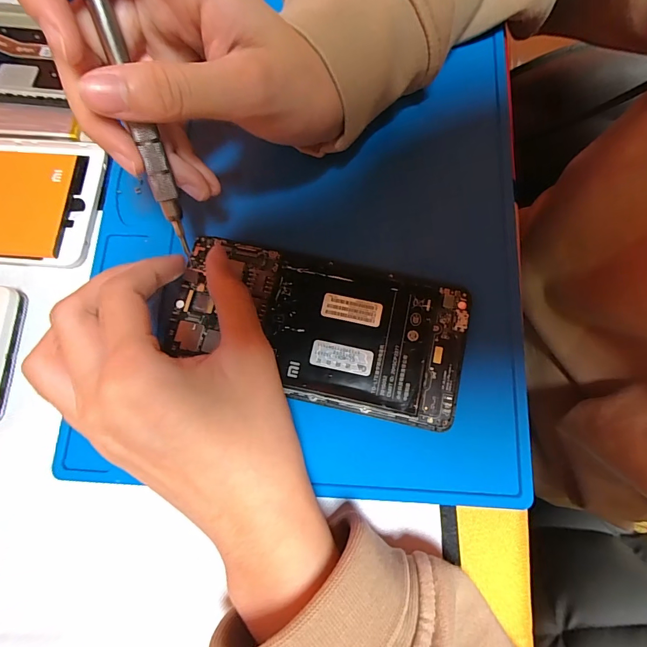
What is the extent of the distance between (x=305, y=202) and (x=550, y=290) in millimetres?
231

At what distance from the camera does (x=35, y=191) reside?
0.22m

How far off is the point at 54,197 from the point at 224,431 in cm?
18.1

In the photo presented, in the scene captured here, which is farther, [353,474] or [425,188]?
[425,188]

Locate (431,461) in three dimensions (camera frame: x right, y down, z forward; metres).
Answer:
(0.052, 0.066, 0.185)

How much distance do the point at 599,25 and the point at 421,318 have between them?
0.28m

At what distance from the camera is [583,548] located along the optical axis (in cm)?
43.3

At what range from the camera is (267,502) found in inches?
5.57

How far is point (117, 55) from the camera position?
137 millimetres

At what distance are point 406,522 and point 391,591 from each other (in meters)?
0.05

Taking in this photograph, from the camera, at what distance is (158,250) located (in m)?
0.21

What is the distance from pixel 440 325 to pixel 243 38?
14.7 cm

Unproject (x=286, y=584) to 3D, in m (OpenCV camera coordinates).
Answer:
(-0.013, 0.091, 0.134)

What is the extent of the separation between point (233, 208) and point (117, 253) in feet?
0.23

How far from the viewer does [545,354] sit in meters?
0.35

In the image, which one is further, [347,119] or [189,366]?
[347,119]

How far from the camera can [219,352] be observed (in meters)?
0.15

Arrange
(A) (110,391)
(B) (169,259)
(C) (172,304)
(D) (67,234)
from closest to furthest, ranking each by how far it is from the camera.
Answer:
(A) (110,391), (B) (169,259), (C) (172,304), (D) (67,234)

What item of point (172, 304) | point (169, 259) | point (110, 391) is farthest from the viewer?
point (172, 304)

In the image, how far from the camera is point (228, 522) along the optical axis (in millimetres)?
143

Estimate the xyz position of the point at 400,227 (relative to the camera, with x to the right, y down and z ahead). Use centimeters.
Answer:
(4.3, -5.3, 21.3)

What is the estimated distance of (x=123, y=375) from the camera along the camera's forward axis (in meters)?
0.13

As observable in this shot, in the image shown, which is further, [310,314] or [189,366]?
[310,314]
